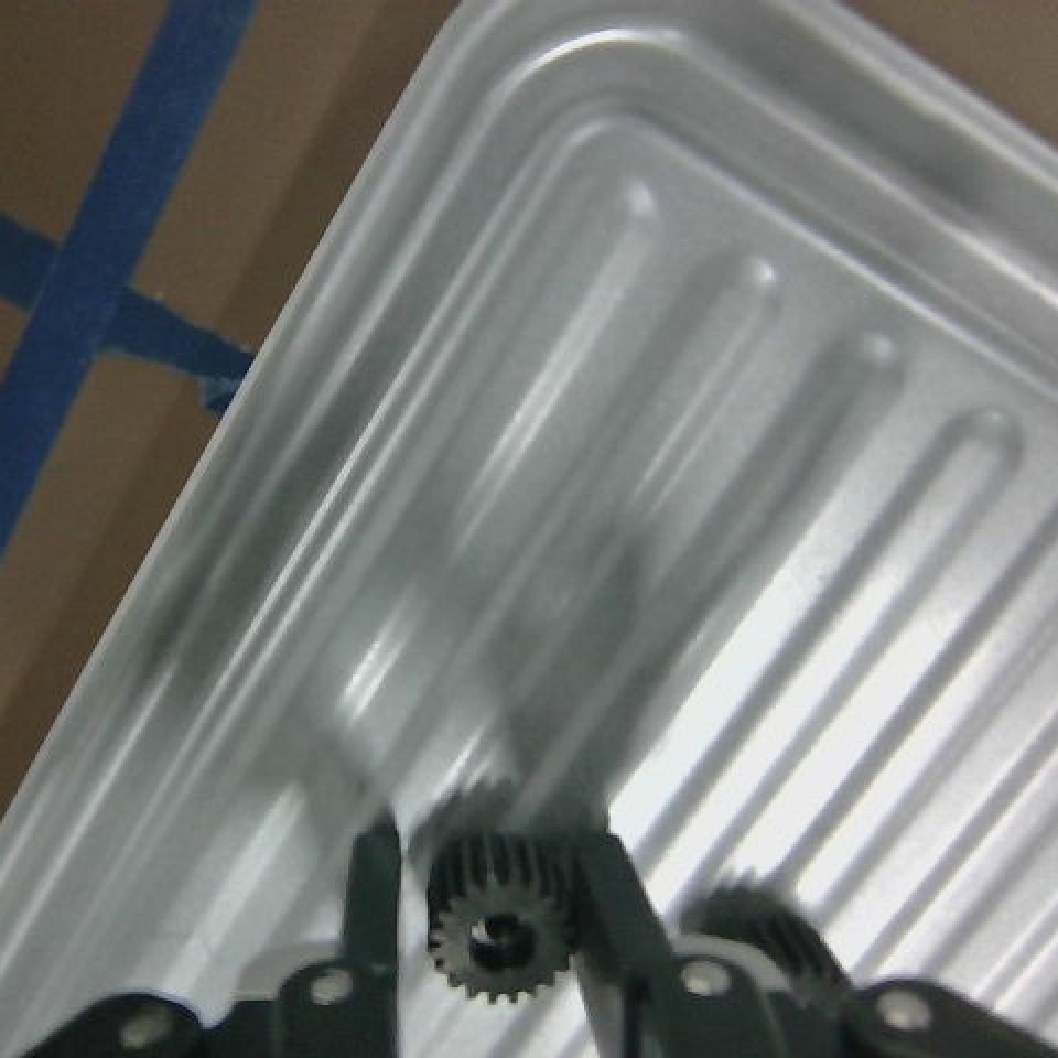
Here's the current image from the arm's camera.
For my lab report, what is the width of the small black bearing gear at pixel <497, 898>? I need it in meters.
0.019 meters
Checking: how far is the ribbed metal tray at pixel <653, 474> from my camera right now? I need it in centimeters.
14.1 centimeters
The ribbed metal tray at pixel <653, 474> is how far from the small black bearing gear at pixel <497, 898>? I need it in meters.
0.062 meters
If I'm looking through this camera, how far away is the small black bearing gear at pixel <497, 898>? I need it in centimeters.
14.0 centimeters
